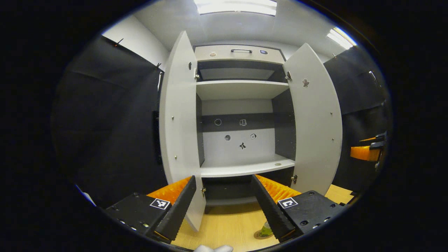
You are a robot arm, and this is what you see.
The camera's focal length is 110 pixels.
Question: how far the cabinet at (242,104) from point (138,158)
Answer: 93.0 centimetres

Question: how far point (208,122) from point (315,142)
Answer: 57.4 centimetres

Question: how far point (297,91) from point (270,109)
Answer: 31.0 centimetres

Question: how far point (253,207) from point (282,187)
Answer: 58.9 centimetres

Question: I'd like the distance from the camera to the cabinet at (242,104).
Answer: 69.4 centimetres

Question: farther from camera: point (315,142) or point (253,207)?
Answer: Point (253,207)

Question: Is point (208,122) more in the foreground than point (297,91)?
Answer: No

